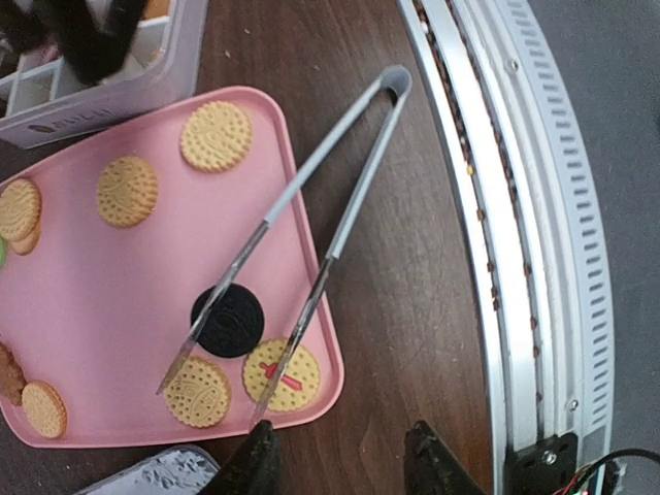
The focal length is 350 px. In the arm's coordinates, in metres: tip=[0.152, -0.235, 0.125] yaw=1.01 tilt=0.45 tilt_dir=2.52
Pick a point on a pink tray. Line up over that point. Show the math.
Pink tray: at (95, 315)
Where the gripper would land: (338, 350)
Gap right in the picture ≈ -0.172 m
Gap up in the picture ≈ 0.014 m
Picture right, in the arm's axes = (cos(yaw), sin(yaw)) = (cos(1.01), sin(1.01)) = (0.532, 0.847)
Picture up, in the arm's axes = (-sin(yaw), cos(yaw)) = (-0.847, 0.532)
Move = gap right · picture right + gap up · picture up = -0.172 · (0.532, 0.847) + 0.014 · (-0.847, 0.532) = (-0.103, -0.138) m
Target = tip + move = (0.152, -0.235) + (-0.103, -0.138) = (0.049, -0.373) m
Length of the move = √((-0.103)² + (-0.138)²) = 0.172 m
Lined up already (within 0.02 m)? 0.172 ≥ 0.02, so no
